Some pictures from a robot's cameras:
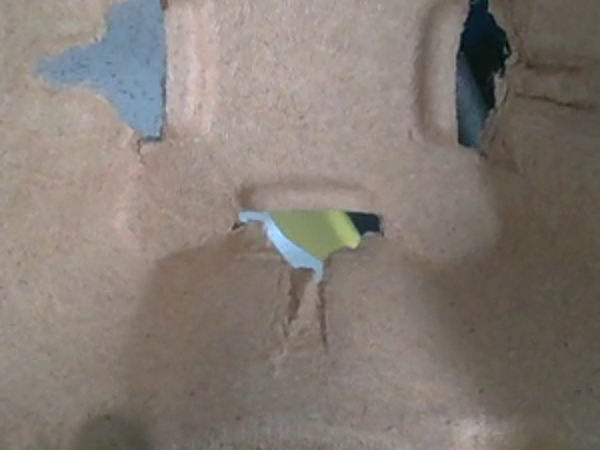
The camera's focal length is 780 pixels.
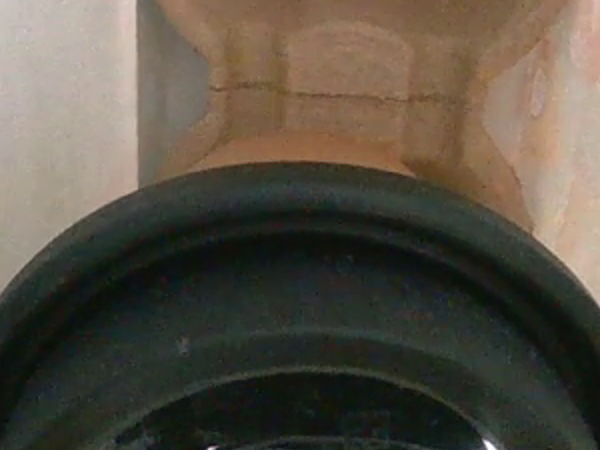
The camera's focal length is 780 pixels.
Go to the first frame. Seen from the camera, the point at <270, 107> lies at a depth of 11.8 centimeters.
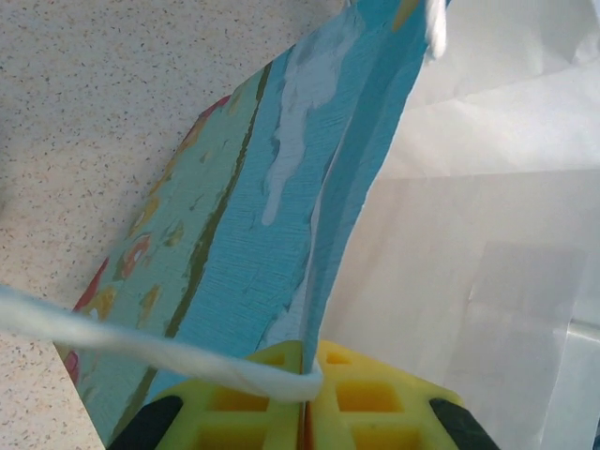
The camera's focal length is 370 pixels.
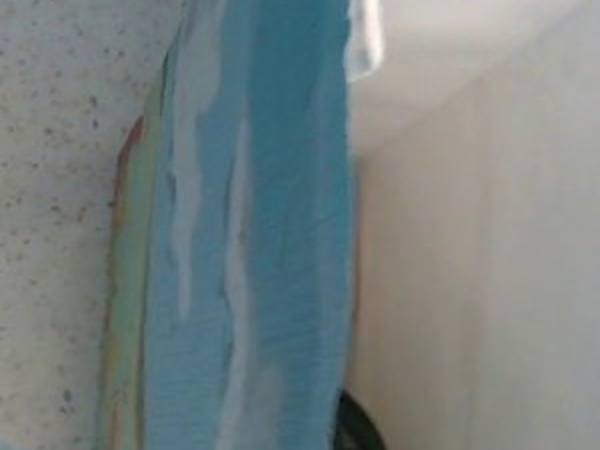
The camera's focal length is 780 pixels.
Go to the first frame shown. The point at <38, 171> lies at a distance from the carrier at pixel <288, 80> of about 4.0 centimeters.
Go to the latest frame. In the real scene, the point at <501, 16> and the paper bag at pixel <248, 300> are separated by 13.2 centimeters, point to point.
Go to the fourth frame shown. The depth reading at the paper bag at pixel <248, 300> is 15.3 centimeters.
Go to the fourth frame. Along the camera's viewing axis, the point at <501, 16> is 23.4 centimeters out.
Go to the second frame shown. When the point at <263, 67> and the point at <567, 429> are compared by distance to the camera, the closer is the point at <567, 429>.
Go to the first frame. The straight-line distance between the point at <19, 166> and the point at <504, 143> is 6.1 centimeters.
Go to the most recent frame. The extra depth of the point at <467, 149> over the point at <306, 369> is 16.9 centimeters.
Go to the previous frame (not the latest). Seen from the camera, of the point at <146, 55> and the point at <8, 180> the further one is the point at <146, 55>.
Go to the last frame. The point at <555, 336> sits 23.1 centimeters from the camera.
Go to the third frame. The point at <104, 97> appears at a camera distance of 34.1 centimeters.
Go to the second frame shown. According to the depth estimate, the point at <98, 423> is 6.6 centimeters from the camera.
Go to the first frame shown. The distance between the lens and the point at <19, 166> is 9.4 centimeters.
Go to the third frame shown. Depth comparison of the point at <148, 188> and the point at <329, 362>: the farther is the point at <148, 188>.
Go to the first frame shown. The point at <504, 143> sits 10.0 centimeters from the camera.
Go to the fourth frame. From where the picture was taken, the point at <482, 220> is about 27.5 centimeters away.
